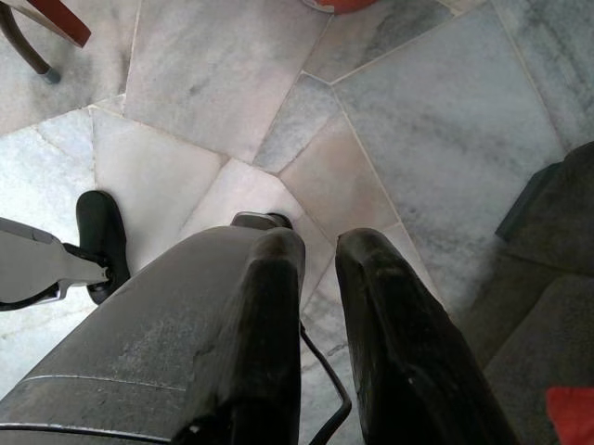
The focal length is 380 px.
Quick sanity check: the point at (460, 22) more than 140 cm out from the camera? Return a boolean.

false

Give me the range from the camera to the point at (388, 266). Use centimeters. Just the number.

7.2

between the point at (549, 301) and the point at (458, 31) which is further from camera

point at (458, 31)

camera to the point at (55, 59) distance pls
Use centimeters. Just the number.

60.9

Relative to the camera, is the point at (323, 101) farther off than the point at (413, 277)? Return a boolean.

true

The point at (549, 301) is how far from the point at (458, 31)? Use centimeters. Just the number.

44.9

